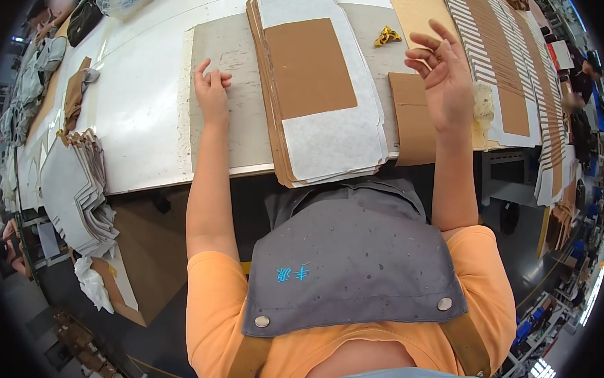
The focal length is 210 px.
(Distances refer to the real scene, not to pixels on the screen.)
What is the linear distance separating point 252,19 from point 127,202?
0.705m

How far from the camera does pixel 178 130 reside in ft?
1.231

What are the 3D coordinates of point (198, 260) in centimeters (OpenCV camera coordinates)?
(-13.8, 9.7, 24.6)

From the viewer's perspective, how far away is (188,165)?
384 mm

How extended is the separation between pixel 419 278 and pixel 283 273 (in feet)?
0.482

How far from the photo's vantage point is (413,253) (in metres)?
0.190

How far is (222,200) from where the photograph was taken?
33.6 centimetres

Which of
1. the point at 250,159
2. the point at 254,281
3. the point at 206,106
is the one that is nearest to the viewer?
the point at 254,281

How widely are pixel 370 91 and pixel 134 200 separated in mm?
808

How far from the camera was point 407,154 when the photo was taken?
37.0 centimetres

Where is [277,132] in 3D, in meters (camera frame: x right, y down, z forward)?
(-0.044, -0.100, 0.357)

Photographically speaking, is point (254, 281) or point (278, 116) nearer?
point (254, 281)

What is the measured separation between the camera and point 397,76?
34.2cm

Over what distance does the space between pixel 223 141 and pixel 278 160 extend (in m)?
0.104

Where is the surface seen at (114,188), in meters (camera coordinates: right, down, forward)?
(-0.497, 0.006, 0.388)

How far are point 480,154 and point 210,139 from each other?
1.543 meters

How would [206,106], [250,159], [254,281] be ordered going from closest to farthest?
[254,281]
[206,106]
[250,159]

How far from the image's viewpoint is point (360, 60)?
33.2 cm

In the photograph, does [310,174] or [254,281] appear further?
[310,174]

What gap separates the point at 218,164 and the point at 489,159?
61.31 inches

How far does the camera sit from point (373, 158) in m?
0.358

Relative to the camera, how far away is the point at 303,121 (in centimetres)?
35.1

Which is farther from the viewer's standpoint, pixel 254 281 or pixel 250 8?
pixel 250 8
